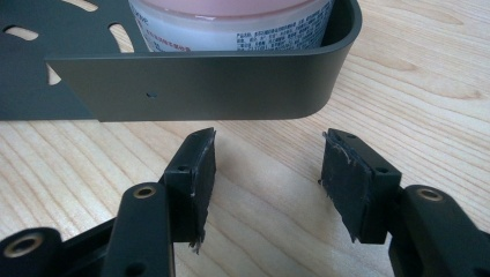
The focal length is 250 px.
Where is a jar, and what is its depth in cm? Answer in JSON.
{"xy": [190, 25], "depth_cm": 8.4}
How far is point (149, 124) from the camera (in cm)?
12.4
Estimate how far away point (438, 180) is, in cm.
10.8
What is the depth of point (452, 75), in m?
0.139
